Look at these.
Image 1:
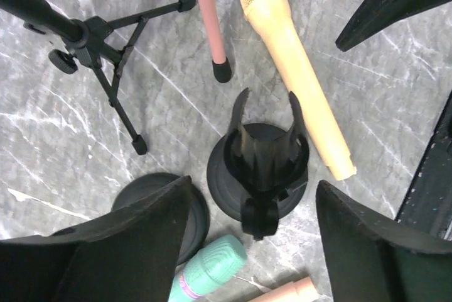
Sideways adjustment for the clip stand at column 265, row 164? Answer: Probably 7 mm right.
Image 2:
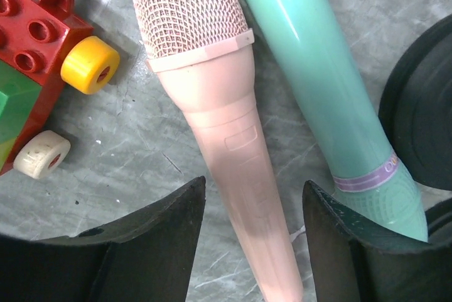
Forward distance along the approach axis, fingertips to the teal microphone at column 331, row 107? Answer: Something like 17 mm.
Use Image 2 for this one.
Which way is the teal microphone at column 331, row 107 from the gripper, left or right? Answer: Should be right.
